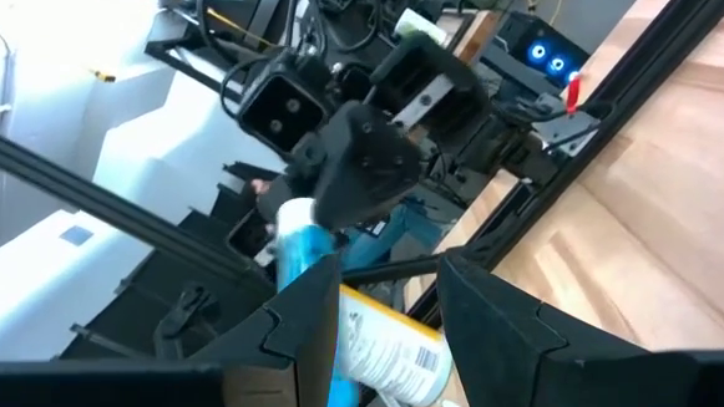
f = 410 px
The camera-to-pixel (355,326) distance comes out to 50.8 cm.
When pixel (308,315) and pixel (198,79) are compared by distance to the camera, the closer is pixel (308,315).
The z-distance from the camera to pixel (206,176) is 383.0 cm.
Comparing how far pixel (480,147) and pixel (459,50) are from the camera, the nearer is pixel (480,147).
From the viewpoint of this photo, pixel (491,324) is 8.0 cm away.
